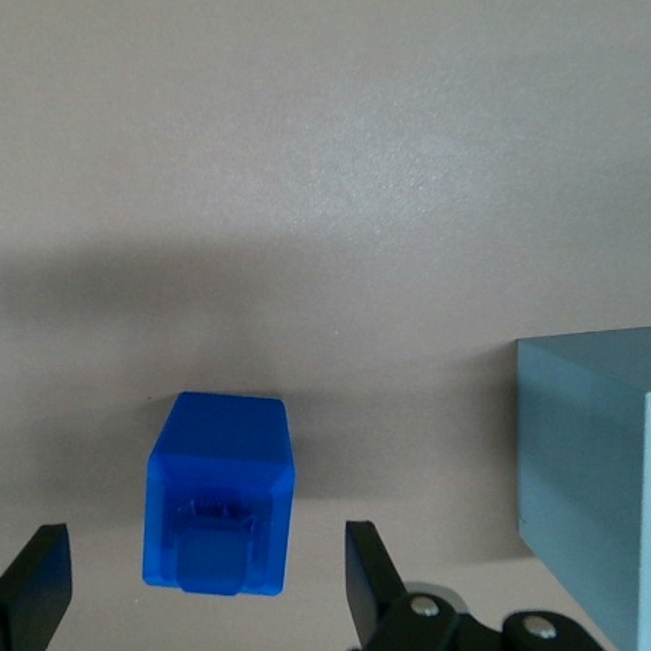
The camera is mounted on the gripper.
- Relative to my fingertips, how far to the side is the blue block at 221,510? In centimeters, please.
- Right 0.2 cm
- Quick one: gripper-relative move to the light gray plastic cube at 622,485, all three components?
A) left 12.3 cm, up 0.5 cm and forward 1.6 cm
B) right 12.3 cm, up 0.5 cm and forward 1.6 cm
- B
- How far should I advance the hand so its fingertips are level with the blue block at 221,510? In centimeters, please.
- 1.5 cm
